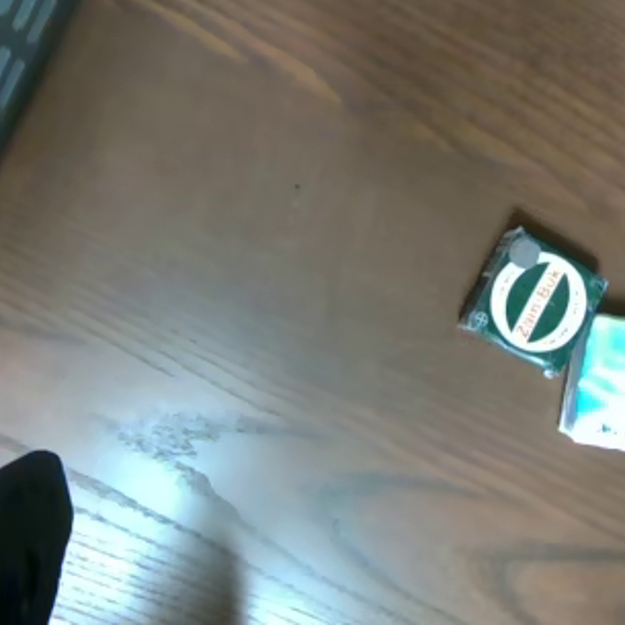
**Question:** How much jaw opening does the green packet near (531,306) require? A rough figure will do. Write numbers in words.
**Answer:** sixty-six millimetres

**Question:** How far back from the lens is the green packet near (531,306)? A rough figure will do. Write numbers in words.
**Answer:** three hundred seventy-seven millimetres

